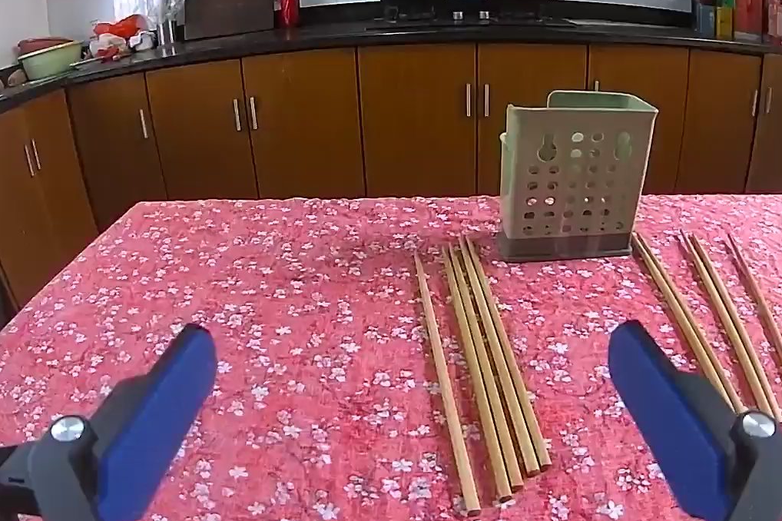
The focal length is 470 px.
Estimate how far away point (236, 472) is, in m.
0.22
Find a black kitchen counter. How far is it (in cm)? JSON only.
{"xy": [495, 27], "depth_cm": 146.3}
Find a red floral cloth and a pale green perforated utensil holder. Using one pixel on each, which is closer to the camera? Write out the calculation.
Red floral cloth: at (301, 464), depth: about 22.6 cm
Pale green perforated utensil holder: at (578, 179), depth: about 39.0 cm
Comparison: 22.6 < 39.0
Closer to the camera: red floral cloth
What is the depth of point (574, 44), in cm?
143.3
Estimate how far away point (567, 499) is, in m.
0.20
